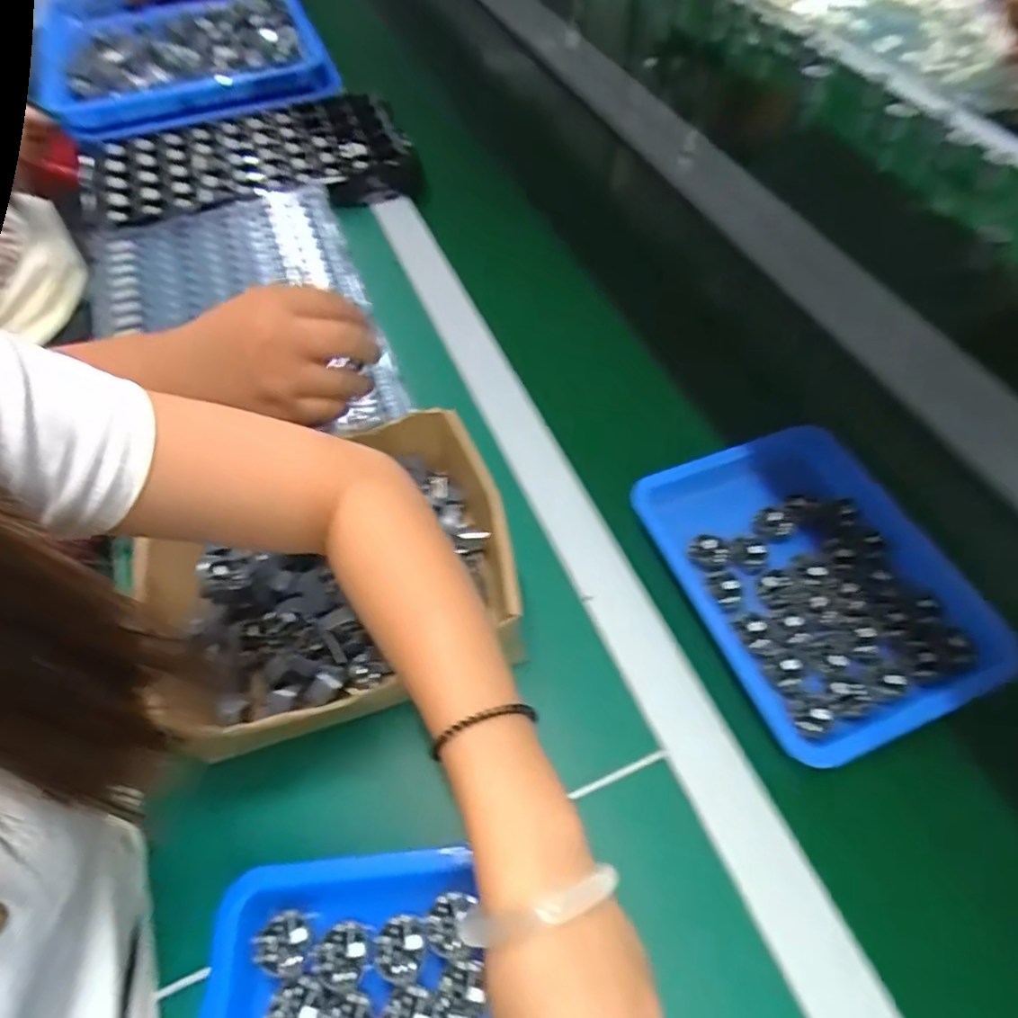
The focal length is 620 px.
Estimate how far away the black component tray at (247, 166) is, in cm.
70.5
